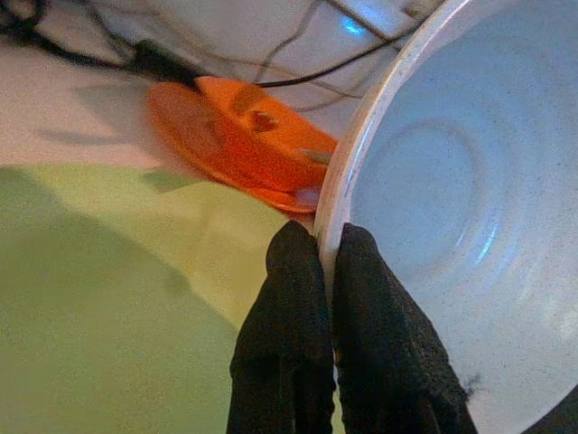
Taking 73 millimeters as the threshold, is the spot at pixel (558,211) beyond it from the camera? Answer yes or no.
Yes.

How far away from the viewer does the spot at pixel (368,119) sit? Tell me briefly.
Roughly 73 millimeters from the viewpoint.

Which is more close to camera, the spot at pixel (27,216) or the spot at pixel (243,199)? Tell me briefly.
The spot at pixel (27,216) is in front.

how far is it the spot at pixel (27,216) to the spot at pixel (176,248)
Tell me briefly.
Somewhere around 75 millimeters.

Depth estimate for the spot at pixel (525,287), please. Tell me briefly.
Looks like 169 millimeters.

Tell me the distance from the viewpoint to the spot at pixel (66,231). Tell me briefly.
Around 180 millimeters.

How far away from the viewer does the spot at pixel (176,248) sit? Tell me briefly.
Its depth is about 217 millimeters.

